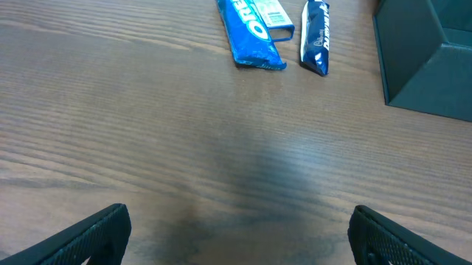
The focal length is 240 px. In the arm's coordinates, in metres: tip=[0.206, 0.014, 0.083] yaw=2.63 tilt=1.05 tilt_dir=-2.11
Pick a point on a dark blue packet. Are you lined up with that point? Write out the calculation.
Dark blue packet: pixel (253, 47)
Spot straight below the gripper: (229, 251)
Gap right in the image ≈ 0.019 m
Gap up in the image ≈ 0.192 m
Image right, in the arm's axes = (cos(yaw), sin(yaw)) = (cos(2.63), sin(2.63)) = (-0.872, 0.490)
Image up, in the arm's axes = (-sin(yaw), cos(yaw)) = (-0.490, -0.872)
Move = gap right × image right + gap up × image up = 0.019 × (-0.872, 0.490) + 0.192 × (-0.490, -0.872) = (-0.111, -0.158) m
Goal = tip + move = (0.206, 0.014) + (-0.111, -0.158) = (0.095, -0.144) m
Distance to move = √((-0.111)² + (-0.158)²) = 0.193 m
Lined up (within 0.02 m)? 0.193 ≥ 0.02, so no
